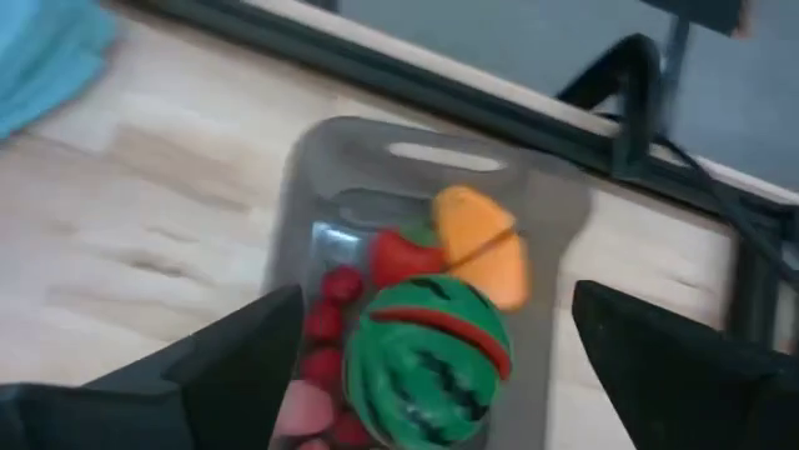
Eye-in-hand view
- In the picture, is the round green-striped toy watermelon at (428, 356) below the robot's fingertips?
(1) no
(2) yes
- (2)
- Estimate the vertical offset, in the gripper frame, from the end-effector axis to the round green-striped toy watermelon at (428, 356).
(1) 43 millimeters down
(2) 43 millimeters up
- (1)
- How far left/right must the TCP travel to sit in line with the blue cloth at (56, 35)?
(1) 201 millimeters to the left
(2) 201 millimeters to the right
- (1)
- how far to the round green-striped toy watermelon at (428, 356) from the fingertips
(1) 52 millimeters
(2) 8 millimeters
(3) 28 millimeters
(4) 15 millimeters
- (1)
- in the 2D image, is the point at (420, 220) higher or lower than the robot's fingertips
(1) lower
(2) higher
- (2)
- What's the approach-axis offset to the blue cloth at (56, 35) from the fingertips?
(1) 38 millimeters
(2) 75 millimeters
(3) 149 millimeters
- (3)
